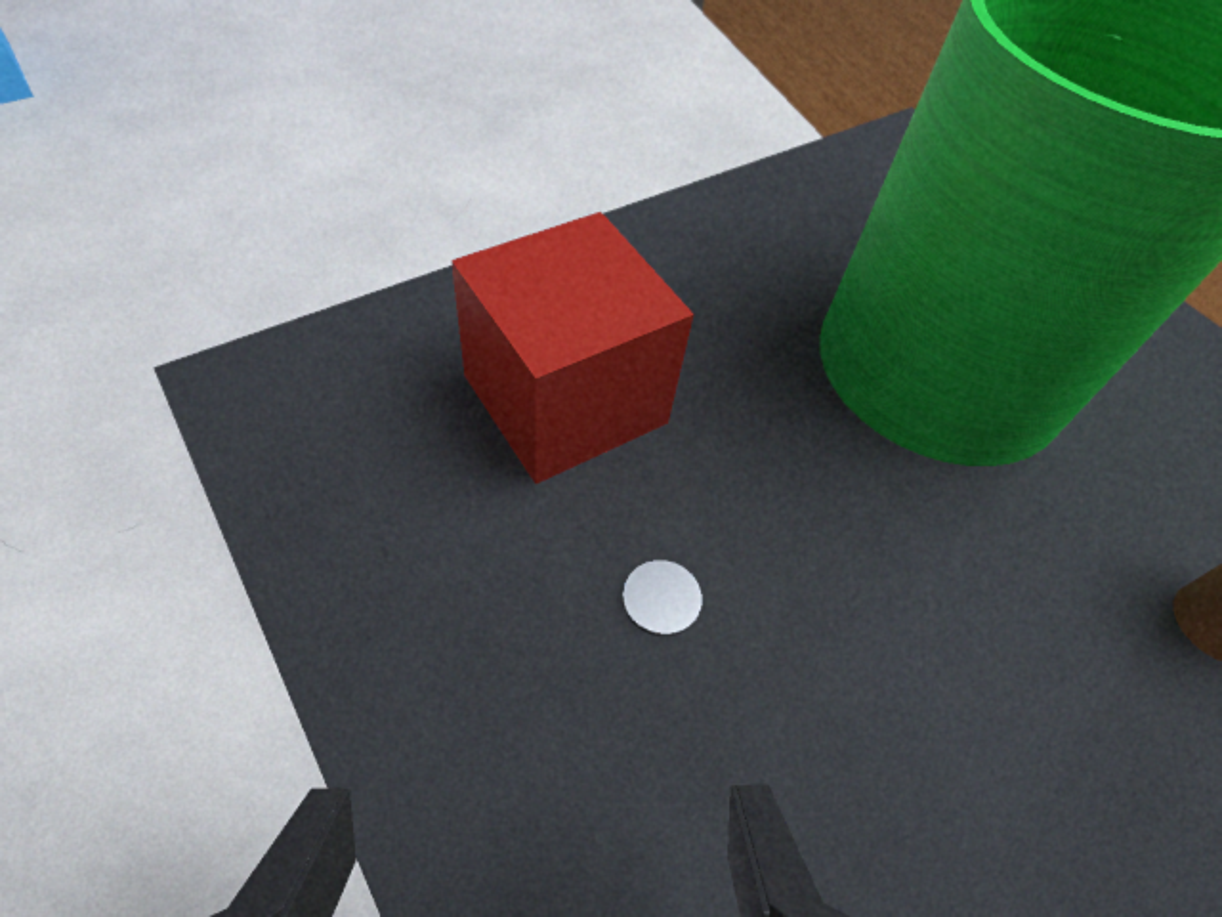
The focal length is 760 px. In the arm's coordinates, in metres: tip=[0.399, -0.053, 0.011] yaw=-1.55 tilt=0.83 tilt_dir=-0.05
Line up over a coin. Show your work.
Coin: at (661, 598)
Where the gripper would land, going straight down: (540, 861)
Offset right in the image: about 0.028 m
Offset up in the image: about 0.059 m
Image right, in the arm's axes = (cos(yaw), sin(yaw)) = (cos(-1.55), sin(-1.55)) = (0.021, -1.000)
Image up, in the arm's axes = (-sin(yaw), cos(yaw)) = (1.000, 0.021)
Move = offset right * image right + offset up * image up = 0.028 * (0.021, -1.000) + 0.059 * (1.000, 0.021) = (0.060, -0.027) m
Target = tip + move = (0.399, -0.053) + (0.060, -0.027) = (0.459, -0.080) m
Length of the move = sqrt(0.060^2 + (-0.027)^2) = 0.066 m
Lined up before the move (within 0.02 m)? 0.066 >= 0.02, so no
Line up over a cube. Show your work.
Cube: at (569, 342)
Where the gripper would land, going straight down: (540, 861)
Offset right in the image: about 0.002 m
Offset up in the image: about 0.106 m
Image right, in the arm's axes = (cos(yaw), sin(yaw)) = (cos(-1.55), sin(-1.55)) = (0.021, -1.000)
Image up, in the arm's axes = (-sin(yaw), cos(yaw)) = (1.000, 0.021)
Move = offset right * image right + offset up * image up = 0.002 * (0.021, -1.000) + 0.106 * (1.000, 0.021) = (0.106, 0.000) m
Target = tip + move = (0.399, -0.053) + (0.106, 0.000) = (0.505, -0.053) m
Length of the move = sqrt(0.106^2 + 0.000^2) = 0.106 m
Lined up before the move (within 0.02 m)? 0.106 >= 0.02, so no
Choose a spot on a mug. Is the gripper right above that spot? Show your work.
Mug: at (1033, 222)
Where the gripper would land, going straight down: (540, 861)
Offset right in the image: about 0.102 m
Offset up in the image: about 0.115 m
Image right, in the arm's axes = (cos(yaw), sin(yaw)) = (cos(-1.55), sin(-1.55)) = (0.021, -1.000)
Image up, in the arm's axes = (-sin(yaw), cos(yaw)) = (1.000, 0.021)
Move = offset right * image right + offset up * image up = 0.102 * (0.021, -1.000) + 0.115 * (1.000, 0.021) = (0.117, -0.100) m
Target = tip + move = (0.399, -0.053) + (0.117, -0.100) = (0.516, -0.153) m
Length of the move = sqrt(0.117^2 + (-0.100)^2) = 0.154 m
Lined up (within 0.02 m)? 0.154 >= 0.02, so no
